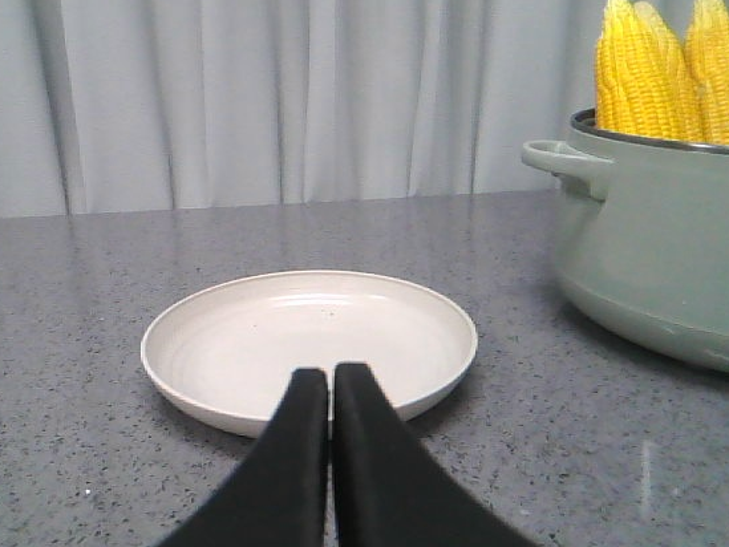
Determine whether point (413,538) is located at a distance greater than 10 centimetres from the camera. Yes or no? no
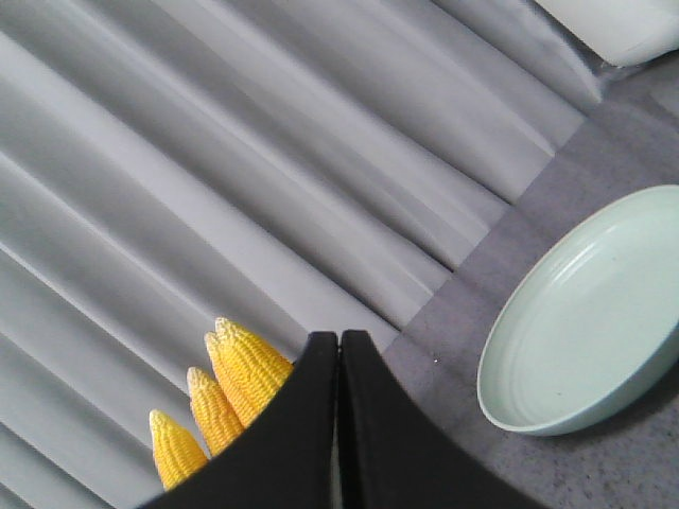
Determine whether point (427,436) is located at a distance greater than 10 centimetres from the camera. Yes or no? no
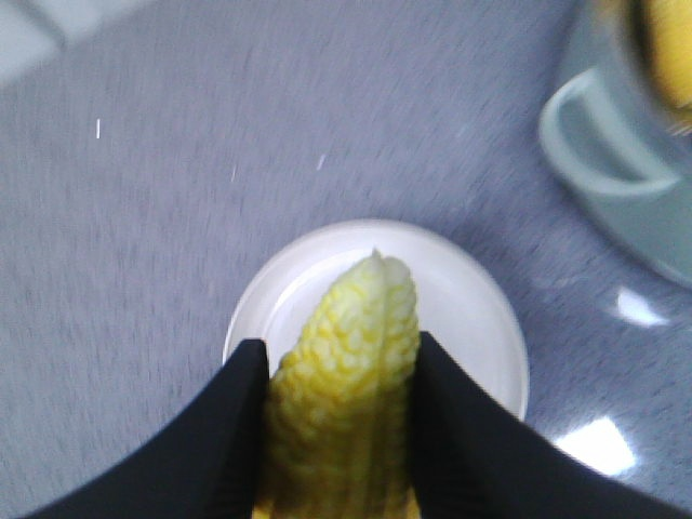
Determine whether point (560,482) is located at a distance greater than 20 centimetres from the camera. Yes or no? no
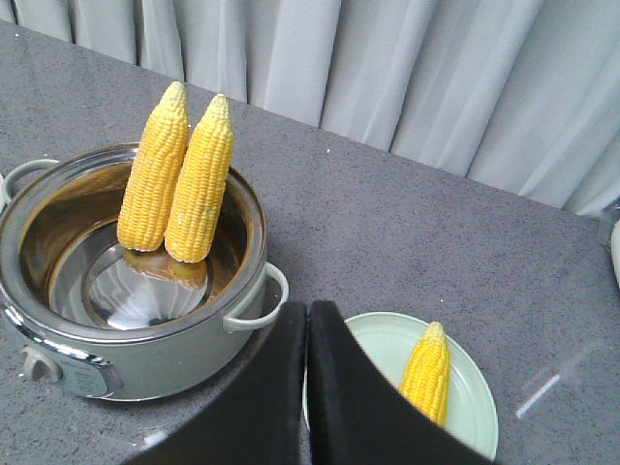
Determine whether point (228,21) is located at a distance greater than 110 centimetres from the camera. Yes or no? no
